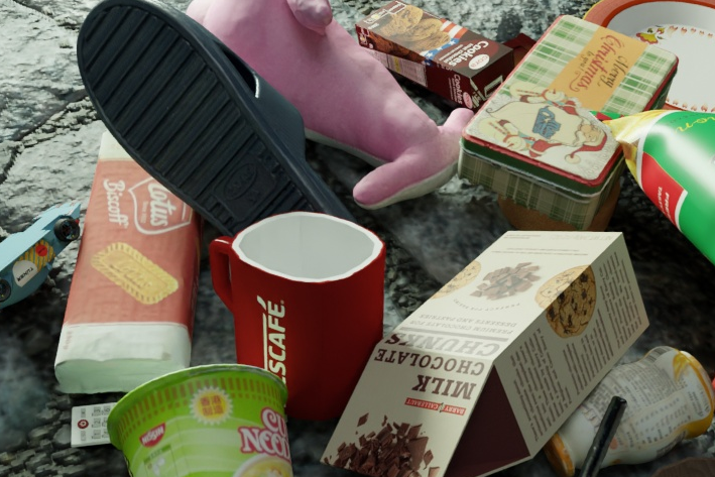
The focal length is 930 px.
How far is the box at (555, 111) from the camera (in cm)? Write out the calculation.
Opposite edges: (608, 28), (515, 226)
True size ≈ 17.3 cm
Apparent size = √((608 - 515)² + (226 - 28)²) = 219 px
Distance from the camera = focal length × true size / apparent size = 930 × 17.3 / 219 = 73.5 cm
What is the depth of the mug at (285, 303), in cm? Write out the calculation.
Opposite edges: (296, 212), (297, 418)
True size ≈ 12.7 cm
Apparent size = √((297 - 296)² + (418 - 212)²) = 206 px
Distance from the camera = focal length × true size / apparent size = 930 × 12.7 / 206 = 57.3 cm
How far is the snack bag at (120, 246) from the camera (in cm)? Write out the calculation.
Opposite edges: (115, 139), (63, 392)
True size ≈ 17.5 cm
Apparent size = √((115 - 63)² + (392 - 139)²) = 258 px
Distance from the camera = focal length × true size / apparent size = 930 × 17.5 / 258 = 63.1 cm
